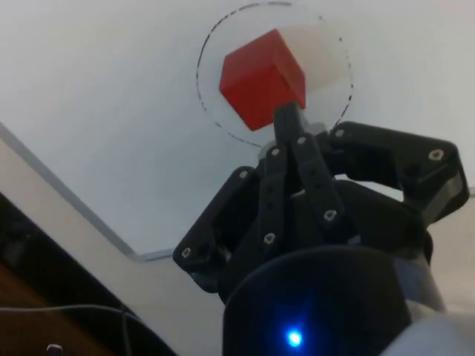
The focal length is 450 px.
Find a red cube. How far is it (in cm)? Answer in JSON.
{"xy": [263, 78], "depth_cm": 32.5}
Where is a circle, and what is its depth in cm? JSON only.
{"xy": [306, 31], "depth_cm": 34.5}
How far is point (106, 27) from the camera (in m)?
0.364
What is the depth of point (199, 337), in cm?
79.1
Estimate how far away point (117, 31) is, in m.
0.365
